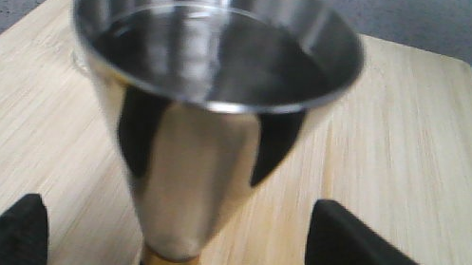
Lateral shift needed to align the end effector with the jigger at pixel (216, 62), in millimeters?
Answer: 7 mm right
